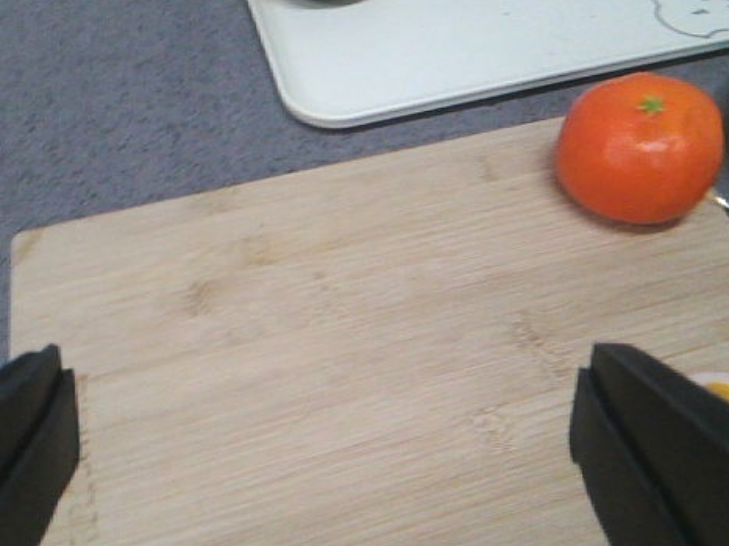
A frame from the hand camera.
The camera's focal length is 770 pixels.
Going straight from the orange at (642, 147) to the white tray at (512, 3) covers 21 cm.
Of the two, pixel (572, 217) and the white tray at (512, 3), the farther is the white tray at (512, 3).
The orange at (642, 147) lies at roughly 34 cm from the camera.
